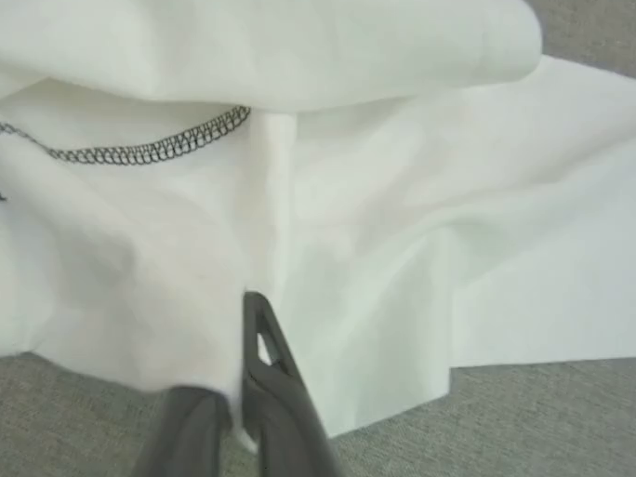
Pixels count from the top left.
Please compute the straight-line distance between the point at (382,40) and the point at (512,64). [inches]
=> ~1.7 inches
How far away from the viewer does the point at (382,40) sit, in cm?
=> That's 13.5 centimeters.
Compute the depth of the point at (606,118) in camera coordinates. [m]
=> Approximately 0.186 meters.
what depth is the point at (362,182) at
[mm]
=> It's 154 millimeters away.
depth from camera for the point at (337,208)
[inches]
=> Roughly 5.9 inches from the viewpoint.
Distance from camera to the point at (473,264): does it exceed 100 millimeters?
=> Yes
